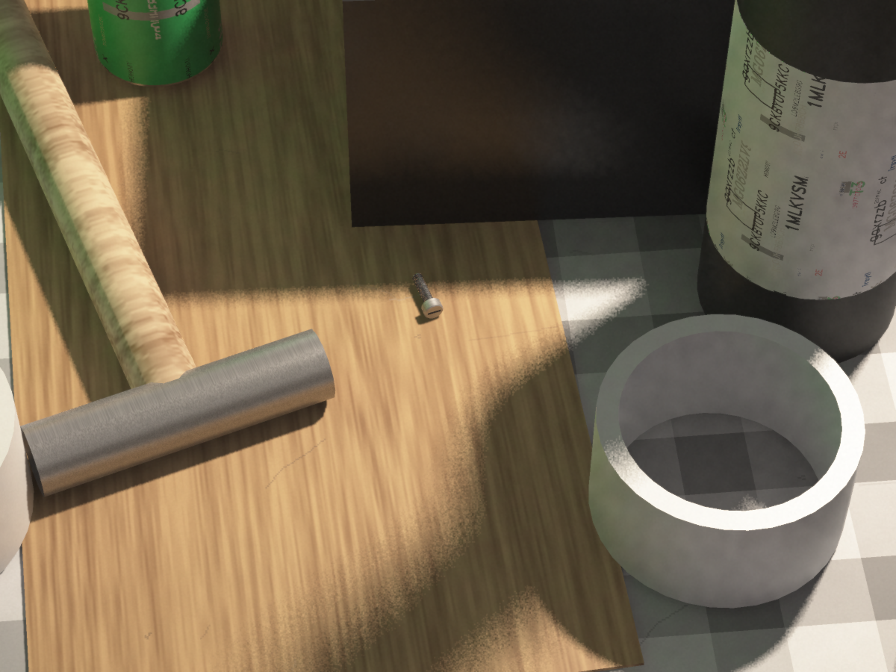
Would a 4 cm slot accommodate the roll of tape at x=748, y=387 widthwise? Return JSON.
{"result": false}
Where along the depth axis is the hammer at x=130, y=305, counting from the camera, in centimetres? A rough figure will do. Return JSON.
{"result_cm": 85}
In three-dimensional space, how far apart are the hammer at x=130, y=305 and the roll of tape at x=748, y=387, in centimetres? A rough figure will do. Return JSON.
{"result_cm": 23}
